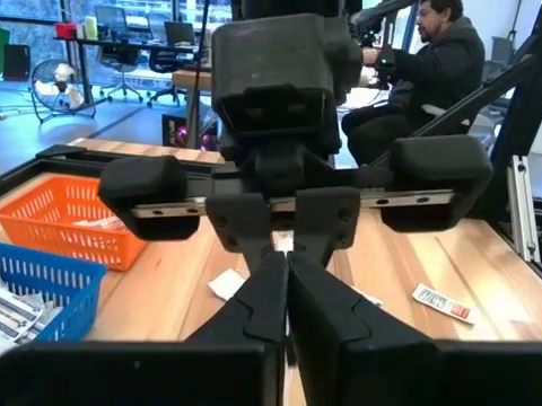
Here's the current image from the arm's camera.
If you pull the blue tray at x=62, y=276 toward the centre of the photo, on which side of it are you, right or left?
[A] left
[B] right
B
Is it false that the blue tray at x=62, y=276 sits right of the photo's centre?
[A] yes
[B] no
A
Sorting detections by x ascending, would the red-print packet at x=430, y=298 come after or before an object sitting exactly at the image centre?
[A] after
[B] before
A
